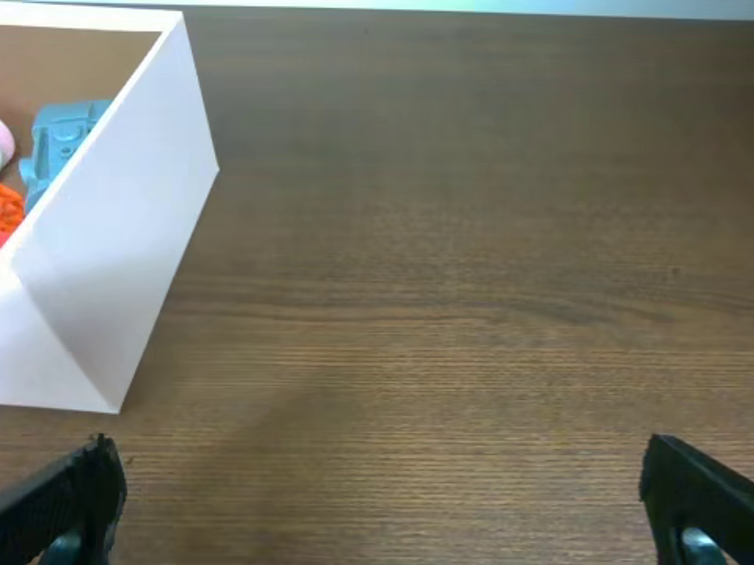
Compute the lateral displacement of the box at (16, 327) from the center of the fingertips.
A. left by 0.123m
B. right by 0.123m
A
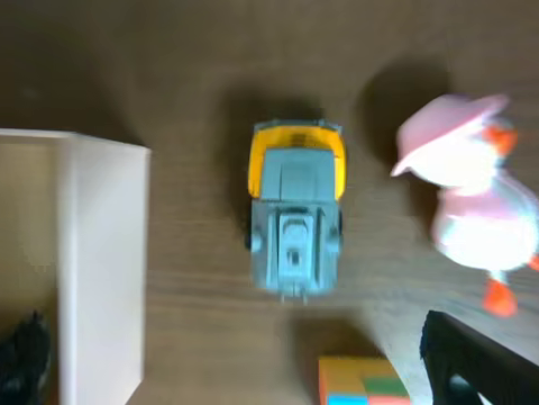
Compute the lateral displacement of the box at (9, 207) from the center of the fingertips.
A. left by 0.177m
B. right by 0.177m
A
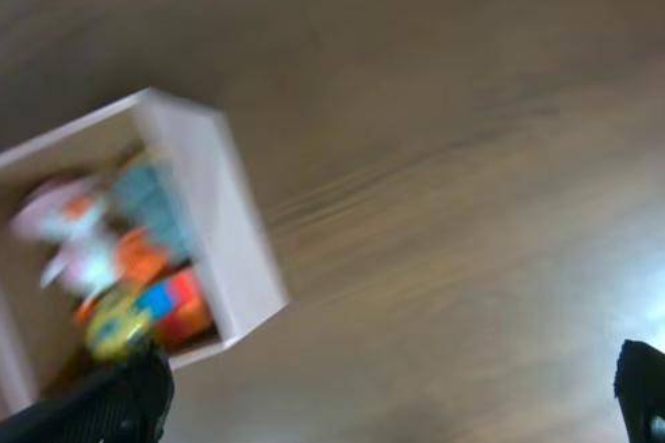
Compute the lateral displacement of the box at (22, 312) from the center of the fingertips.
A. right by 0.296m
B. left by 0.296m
B
